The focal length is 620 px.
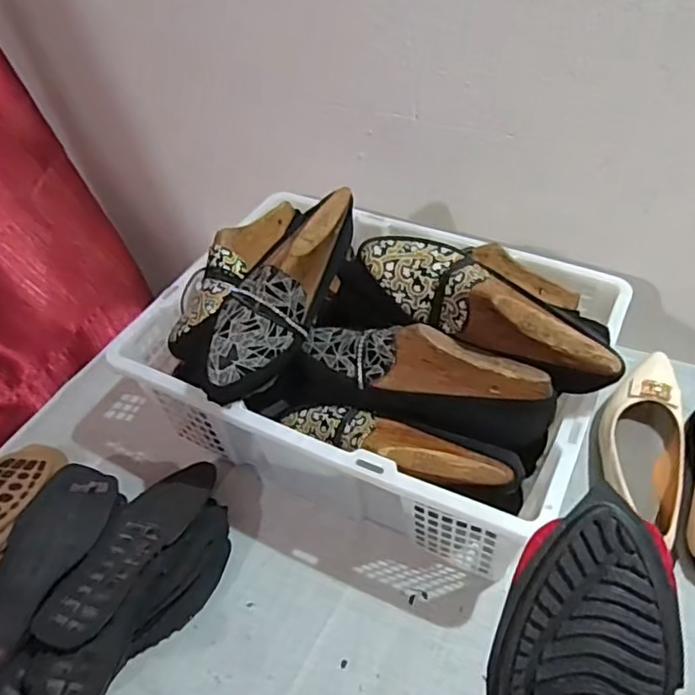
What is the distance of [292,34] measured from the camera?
2.498 feet

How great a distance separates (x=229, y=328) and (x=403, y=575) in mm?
309

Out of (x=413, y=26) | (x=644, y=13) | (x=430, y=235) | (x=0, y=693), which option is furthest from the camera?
(x=430, y=235)

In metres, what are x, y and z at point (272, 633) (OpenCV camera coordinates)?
(-0.073, 0.281, 0.598)

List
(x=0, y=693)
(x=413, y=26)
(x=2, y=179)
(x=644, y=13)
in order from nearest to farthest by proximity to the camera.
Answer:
(x=0, y=693), (x=644, y=13), (x=413, y=26), (x=2, y=179)

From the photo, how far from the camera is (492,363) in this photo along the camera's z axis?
53.3cm

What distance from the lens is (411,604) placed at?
60.9 centimetres

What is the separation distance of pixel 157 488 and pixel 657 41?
0.683 meters

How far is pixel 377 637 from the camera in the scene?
0.589 meters

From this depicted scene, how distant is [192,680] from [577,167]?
0.670 m

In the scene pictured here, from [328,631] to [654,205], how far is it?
572mm

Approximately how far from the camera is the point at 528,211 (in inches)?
30.02

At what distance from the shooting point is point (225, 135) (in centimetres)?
88.8

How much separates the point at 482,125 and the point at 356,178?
0.183 meters

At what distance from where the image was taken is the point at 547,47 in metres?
0.643

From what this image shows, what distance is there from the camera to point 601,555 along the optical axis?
30.0 centimetres

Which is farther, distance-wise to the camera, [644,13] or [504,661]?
[644,13]

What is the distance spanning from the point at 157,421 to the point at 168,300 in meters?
0.183

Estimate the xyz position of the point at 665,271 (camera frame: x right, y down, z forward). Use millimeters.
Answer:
(372, -88, 722)

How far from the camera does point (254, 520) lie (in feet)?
2.250

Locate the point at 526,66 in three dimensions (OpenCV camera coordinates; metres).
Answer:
(0.191, -0.299, 0.663)

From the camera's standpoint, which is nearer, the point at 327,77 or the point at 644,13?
the point at 644,13

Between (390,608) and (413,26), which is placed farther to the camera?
(413,26)
